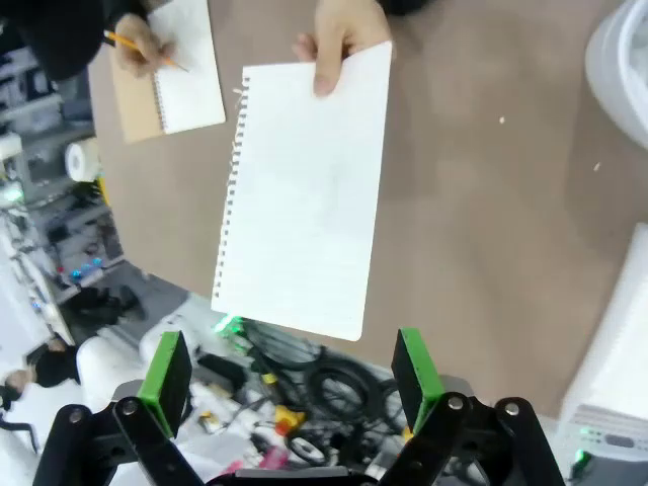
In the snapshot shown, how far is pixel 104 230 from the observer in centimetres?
259.0

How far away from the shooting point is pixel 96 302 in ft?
8.26

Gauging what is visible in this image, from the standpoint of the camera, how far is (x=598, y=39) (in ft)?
0.66

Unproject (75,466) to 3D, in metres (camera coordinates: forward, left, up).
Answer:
(0.063, 0.060, -0.052)

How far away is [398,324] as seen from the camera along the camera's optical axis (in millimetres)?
488

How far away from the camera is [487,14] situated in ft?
0.89

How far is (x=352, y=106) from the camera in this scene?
25.2cm

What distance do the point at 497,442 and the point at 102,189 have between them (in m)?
2.43

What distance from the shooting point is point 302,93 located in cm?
27.4

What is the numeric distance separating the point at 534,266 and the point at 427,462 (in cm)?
35.3

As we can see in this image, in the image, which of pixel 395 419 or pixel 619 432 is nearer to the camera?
pixel 619 432

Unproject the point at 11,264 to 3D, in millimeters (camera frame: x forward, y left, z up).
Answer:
(1682, 1935, -82)

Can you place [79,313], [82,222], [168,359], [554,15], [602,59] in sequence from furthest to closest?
1. [79,313]
2. [82,222]
3. [554,15]
4. [602,59]
5. [168,359]

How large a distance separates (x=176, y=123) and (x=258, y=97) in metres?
0.31

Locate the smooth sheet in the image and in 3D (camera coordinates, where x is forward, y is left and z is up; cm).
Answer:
(305, 193), at (26.1, 1.4, 4.1)

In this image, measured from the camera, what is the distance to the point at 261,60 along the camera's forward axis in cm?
40.9

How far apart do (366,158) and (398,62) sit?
0.558 feet

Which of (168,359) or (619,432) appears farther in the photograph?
(619,432)
